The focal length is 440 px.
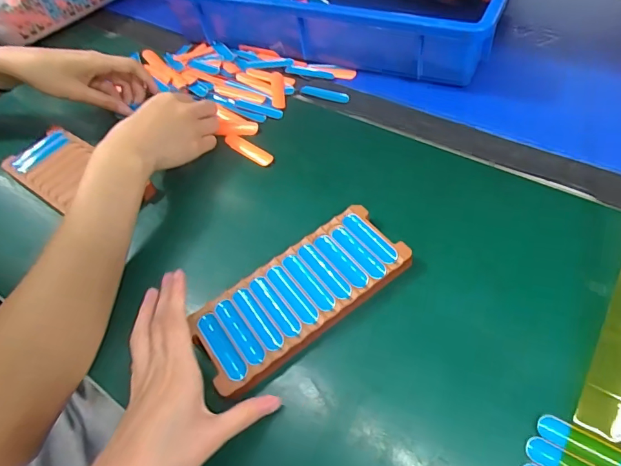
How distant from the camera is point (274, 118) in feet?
1.66

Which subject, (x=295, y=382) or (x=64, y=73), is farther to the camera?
(x=64, y=73)

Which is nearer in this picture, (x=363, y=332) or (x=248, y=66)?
(x=363, y=332)

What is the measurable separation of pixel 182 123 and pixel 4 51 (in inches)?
9.26

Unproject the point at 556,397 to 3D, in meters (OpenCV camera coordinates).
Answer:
(0.161, 0.107, 0.272)

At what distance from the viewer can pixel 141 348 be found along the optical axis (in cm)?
30.9

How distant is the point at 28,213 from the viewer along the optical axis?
0.64 m

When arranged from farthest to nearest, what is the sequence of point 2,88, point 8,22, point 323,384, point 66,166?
point 8,22, point 2,88, point 66,166, point 323,384

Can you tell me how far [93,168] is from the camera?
1.259 feet

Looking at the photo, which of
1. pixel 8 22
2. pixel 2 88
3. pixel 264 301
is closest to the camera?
pixel 264 301

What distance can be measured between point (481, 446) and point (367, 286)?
5.23 inches

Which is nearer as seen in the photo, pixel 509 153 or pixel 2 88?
pixel 509 153

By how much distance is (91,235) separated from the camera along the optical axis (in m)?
0.37

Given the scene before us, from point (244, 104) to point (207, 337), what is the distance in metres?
0.29

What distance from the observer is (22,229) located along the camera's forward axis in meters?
0.64

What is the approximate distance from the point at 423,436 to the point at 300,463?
8.2cm

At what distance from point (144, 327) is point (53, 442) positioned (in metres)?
0.29

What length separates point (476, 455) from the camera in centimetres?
26.8

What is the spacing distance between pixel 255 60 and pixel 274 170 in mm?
199

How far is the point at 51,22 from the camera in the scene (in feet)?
2.31

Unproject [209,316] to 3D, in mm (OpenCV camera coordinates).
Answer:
(-77, 65, 350)

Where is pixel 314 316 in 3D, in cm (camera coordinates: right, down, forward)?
(0.5, 6.3, 33.0)

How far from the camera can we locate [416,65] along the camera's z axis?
0.48 metres
